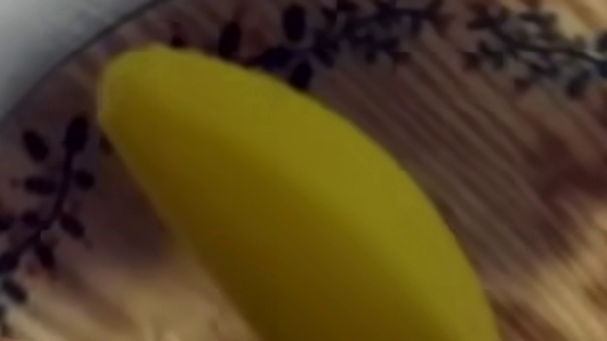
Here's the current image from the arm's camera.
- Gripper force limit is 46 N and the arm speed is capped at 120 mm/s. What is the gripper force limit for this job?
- The gripper force limit is 46 N.
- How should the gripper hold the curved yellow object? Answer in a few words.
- Gently, across its narrower width.
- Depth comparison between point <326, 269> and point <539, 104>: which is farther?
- Point <539, 104>, I'd say.
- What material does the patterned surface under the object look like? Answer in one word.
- Wood
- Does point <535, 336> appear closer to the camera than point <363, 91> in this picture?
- No
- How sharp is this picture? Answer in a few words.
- Blurry, with soft edges.
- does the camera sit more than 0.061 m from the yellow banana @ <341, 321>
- Yes
